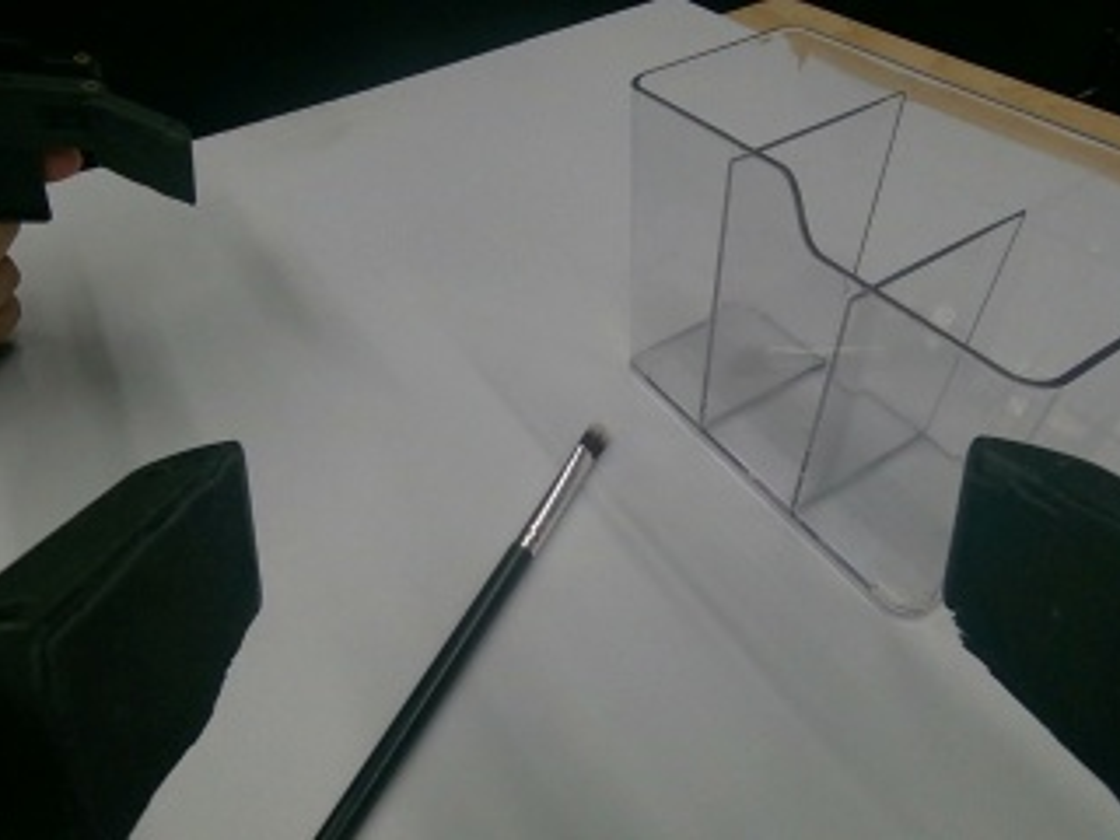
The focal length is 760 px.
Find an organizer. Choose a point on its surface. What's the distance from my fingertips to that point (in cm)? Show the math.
Where the fingertips would meet: pixel (594, 464), depth ≈ 11.2 cm
Organizer: pixel (925, 271), depth ≈ 17.3 cm
Ahead = object depth - fingertip depth = 17.3 - 11.2 = 6.1 cm
Right of the fingertips ≈ 8.1 cm
Down from the fingertips ≈ -4.0 cm
Straight-line distance = √(ahead² + right² + down²) = √(6.1² + 8.1² + (-4.0)²) = 10.9 cm
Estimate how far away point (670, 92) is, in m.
0.209
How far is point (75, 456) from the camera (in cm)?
26.4
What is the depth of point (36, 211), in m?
0.259
